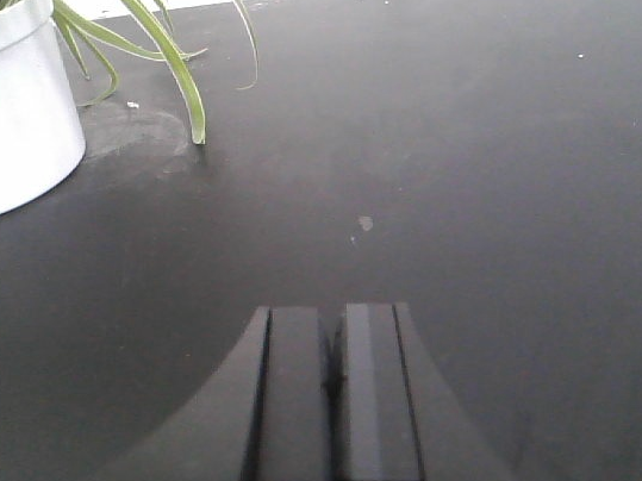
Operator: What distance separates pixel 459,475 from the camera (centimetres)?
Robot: I'd say 7.3 cm.
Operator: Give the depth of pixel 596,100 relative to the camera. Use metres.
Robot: The depth is 0.421 m.
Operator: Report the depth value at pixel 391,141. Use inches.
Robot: I'd estimate 16.5 in.
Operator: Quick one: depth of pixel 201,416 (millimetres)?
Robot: It's about 85 mm away.
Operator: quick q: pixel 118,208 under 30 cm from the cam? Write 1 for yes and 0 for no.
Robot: 0
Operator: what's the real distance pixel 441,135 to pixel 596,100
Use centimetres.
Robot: About 11.8 cm.
